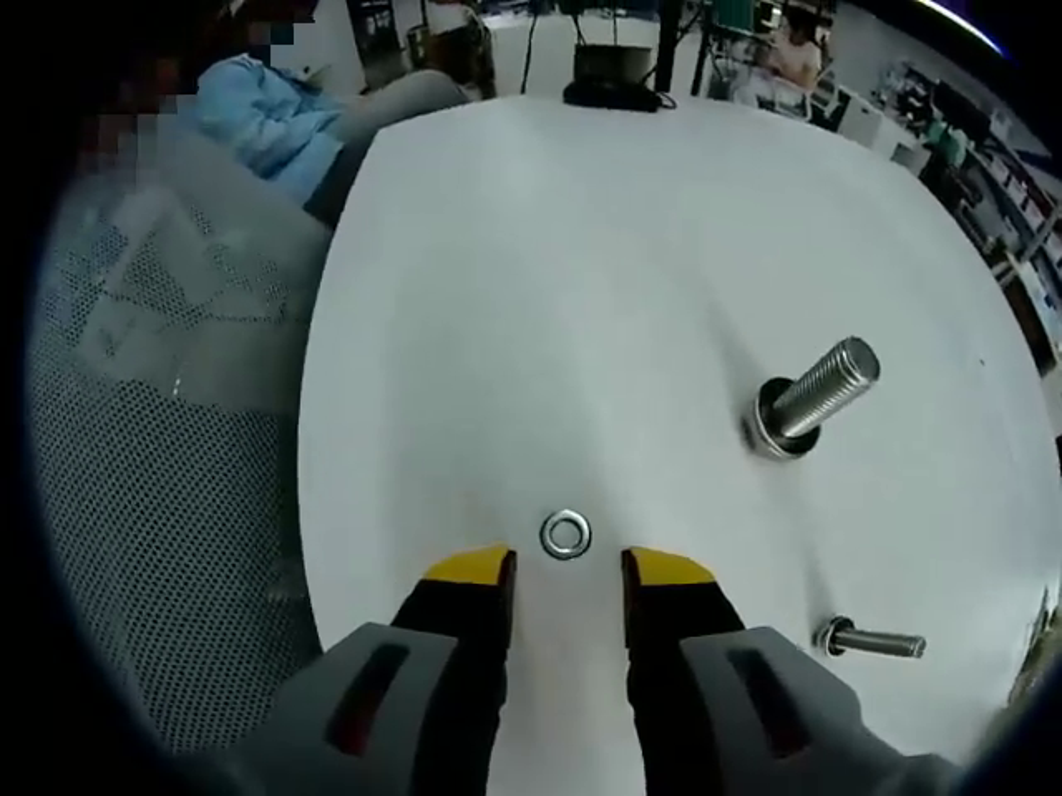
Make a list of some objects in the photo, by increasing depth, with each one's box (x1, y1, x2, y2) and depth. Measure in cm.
silver metal bolt: [743, 337, 881, 459]; 12.0 cm
silver metal nut: [742, 378, 821, 461]; 13.1 cm

